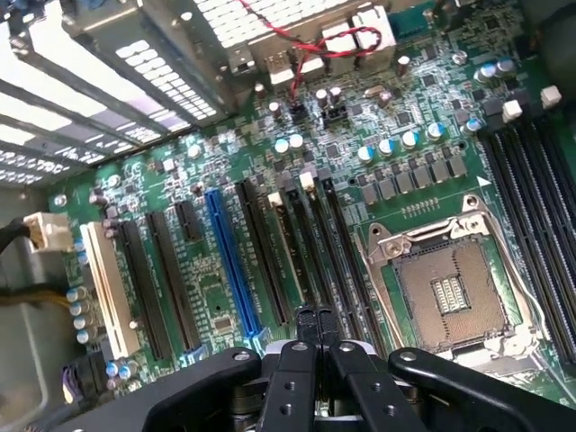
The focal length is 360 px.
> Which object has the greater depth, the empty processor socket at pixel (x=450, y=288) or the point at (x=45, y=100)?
the empty processor socket at pixel (x=450, y=288)
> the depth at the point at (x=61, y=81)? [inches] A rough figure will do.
approx. 6 in
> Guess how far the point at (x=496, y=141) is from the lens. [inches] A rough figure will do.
approx. 8 in
